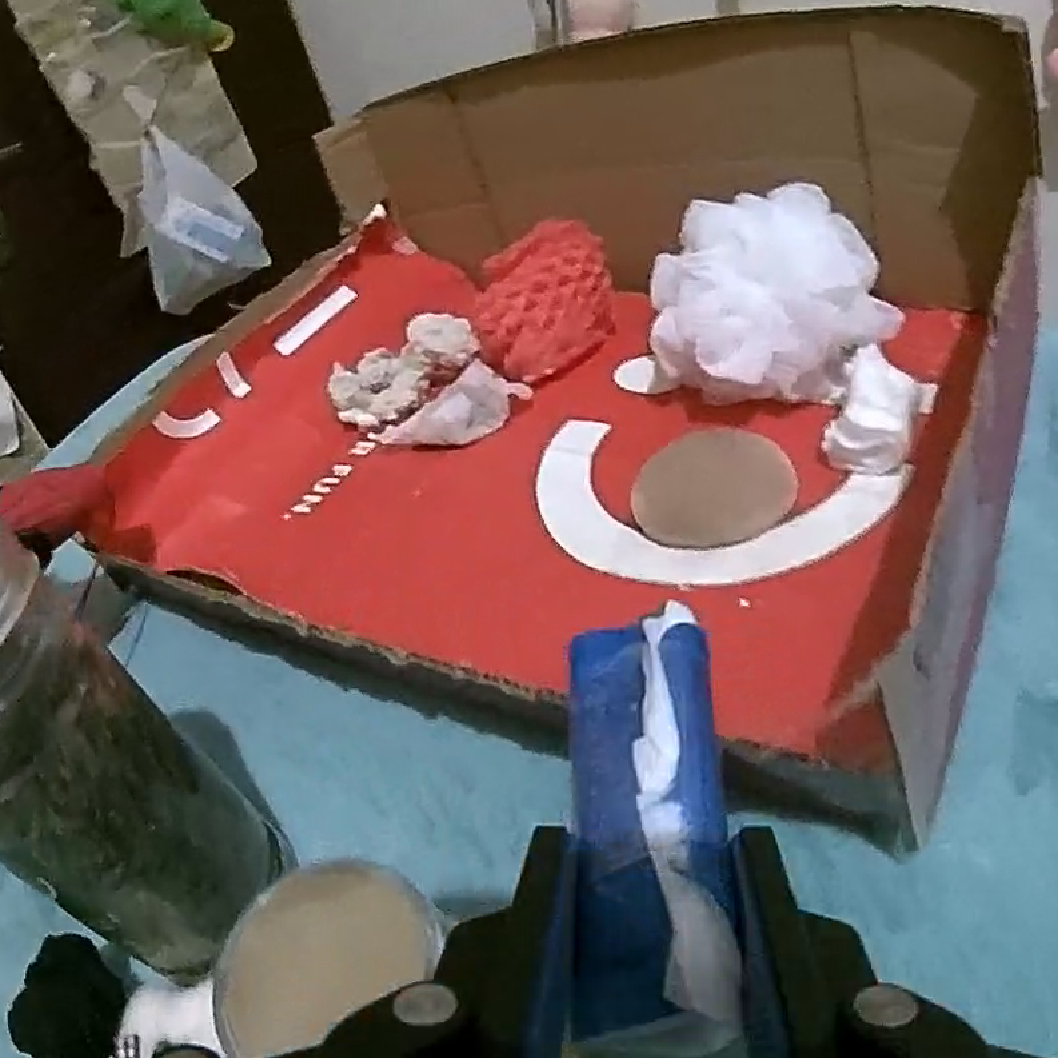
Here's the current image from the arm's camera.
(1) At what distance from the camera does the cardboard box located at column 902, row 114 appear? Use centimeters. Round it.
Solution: about 27 cm
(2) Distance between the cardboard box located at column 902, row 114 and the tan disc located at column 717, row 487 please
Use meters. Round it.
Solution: about 0.18 m
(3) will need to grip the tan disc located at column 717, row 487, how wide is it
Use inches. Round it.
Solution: about 2 in
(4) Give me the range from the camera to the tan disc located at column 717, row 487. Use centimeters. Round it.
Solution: about 26 cm
